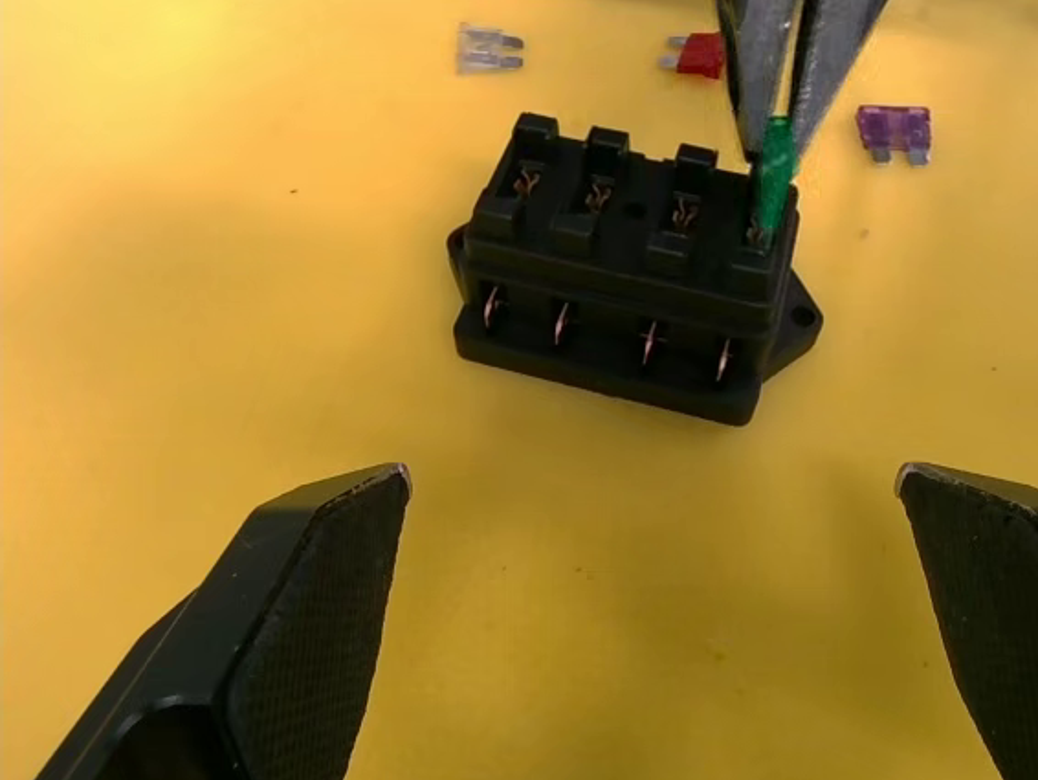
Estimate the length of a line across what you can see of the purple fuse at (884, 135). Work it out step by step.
Real span ~ 1.9 cm
Edges: (859, 135), (930, 135)
Apparent span = 930 - 859 = 71 px
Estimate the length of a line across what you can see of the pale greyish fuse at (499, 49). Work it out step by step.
Real span ~ 1.9 cm
Edges: (457, 49), (523, 49)
Apparent span = 523 - 457 = 66 px
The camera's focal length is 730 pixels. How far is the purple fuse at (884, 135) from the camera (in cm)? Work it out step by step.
Depth = focal length * real span / apparent span = 730 * 1.9 / 71 = 19.5 cm
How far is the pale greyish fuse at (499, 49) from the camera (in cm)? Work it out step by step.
Depth = focal length * real span / apparent span = 730 * 1.9 / 66 = 21.0 cm
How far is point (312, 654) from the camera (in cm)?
7.0
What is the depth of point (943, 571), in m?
0.092
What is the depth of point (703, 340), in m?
0.145
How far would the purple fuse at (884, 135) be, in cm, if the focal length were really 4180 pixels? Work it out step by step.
Depth = focal length * real span / apparent span = 4180 * 1.9 / 71 = 111.9 cm
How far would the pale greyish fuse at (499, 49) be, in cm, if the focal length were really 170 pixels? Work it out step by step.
Depth = focal length * real span / apparent span = 170 * 1.9 / 66 = 4.9 cm
